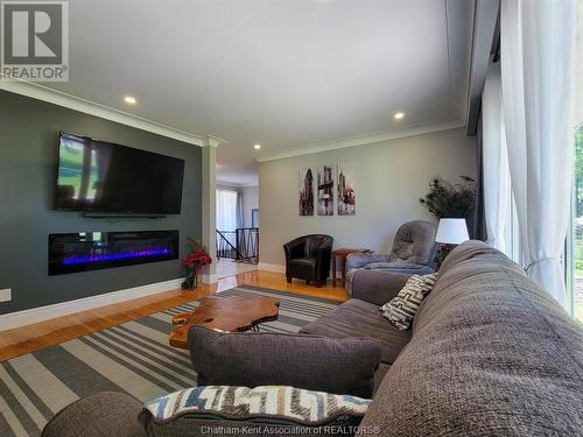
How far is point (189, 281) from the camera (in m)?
4.078
